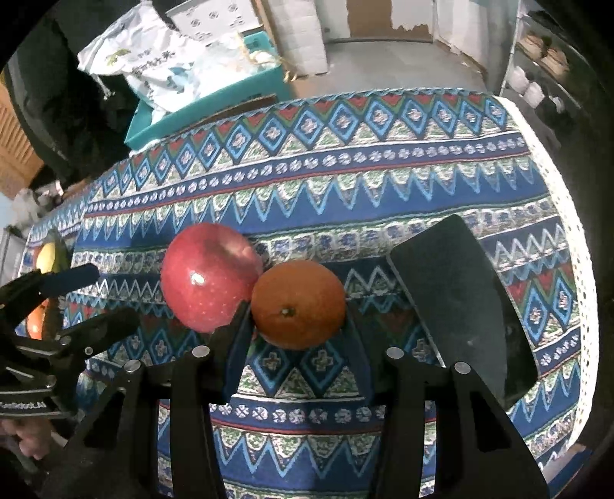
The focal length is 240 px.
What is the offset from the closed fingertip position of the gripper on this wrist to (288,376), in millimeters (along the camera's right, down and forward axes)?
(-7, 54, 21)

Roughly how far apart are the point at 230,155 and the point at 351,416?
0.25 metres

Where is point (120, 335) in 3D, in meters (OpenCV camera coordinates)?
(-0.096, 0.048, 0.097)

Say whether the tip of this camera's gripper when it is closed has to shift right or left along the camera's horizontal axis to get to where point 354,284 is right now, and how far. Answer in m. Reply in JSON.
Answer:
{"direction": "right", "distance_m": 0.040}

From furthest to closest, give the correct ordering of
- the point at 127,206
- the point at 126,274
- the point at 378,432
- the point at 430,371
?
the point at 127,206 → the point at 126,274 → the point at 378,432 → the point at 430,371

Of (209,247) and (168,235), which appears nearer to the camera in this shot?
(209,247)

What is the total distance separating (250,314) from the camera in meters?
0.10

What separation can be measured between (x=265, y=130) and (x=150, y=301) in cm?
20.6

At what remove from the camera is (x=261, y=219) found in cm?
20.3

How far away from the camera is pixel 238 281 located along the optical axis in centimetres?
13.2

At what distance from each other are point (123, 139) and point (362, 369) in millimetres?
851

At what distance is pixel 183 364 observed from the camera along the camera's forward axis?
66 mm

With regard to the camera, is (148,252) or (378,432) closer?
(378,432)

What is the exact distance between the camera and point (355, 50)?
0.94m

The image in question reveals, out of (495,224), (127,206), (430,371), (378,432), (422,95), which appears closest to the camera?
(430,371)

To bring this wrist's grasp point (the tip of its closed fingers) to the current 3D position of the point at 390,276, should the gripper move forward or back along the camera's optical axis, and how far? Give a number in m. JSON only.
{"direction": "forward", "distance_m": 0.032}

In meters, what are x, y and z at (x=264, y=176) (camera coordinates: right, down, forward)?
(-0.030, -0.067, 0.213)

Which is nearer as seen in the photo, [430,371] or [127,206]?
[430,371]

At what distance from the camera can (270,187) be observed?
209mm

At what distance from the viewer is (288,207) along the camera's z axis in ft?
0.66

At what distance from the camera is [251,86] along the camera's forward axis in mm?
340

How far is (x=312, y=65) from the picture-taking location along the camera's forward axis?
0.82 meters

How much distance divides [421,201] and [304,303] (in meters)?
0.14

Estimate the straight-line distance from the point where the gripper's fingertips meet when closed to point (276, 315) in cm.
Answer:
3.7

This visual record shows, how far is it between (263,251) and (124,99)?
0.60 metres

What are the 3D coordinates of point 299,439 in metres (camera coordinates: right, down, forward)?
(0.002, 0.131, 0.123)

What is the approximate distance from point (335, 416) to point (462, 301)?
11.7cm
